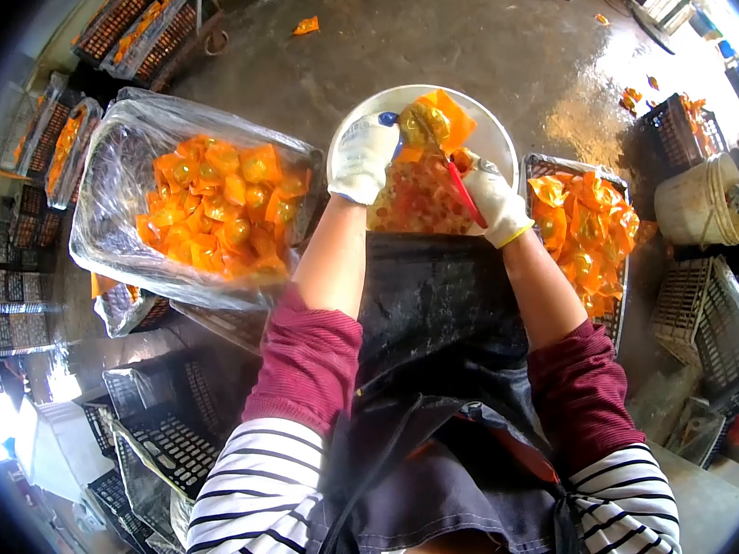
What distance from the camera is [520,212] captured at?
298 millimetres

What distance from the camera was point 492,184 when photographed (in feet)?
1.004

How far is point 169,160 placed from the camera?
47.0cm

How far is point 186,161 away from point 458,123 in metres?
0.518

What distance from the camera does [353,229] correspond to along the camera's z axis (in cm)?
29.4

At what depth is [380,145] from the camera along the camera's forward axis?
0.988 ft

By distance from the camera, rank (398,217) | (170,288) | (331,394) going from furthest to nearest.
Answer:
1. (398,217)
2. (170,288)
3. (331,394)

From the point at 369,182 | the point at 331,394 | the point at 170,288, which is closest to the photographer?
the point at 331,394

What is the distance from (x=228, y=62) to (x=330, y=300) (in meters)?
1.356

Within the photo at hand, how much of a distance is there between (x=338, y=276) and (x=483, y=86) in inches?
34.07

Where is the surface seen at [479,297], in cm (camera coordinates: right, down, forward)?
(13.5, 2.6, 33.4)

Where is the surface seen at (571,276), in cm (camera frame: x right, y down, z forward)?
(40.4, 0.2, 46.9)

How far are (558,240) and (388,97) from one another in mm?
431

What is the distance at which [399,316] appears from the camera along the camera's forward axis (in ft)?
1.138

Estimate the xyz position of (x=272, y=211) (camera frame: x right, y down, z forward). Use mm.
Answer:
(-178, -118, 490)

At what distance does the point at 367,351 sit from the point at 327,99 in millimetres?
822

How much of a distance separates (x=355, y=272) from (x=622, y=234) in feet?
1.995

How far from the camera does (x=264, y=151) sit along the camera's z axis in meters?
0.462

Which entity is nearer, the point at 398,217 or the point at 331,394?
the point at 331,394

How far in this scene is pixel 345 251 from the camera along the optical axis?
0.946 feet

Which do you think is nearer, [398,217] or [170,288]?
[170,288]

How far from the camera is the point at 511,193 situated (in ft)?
1.005

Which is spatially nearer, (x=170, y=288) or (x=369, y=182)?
(x=369, y=182)
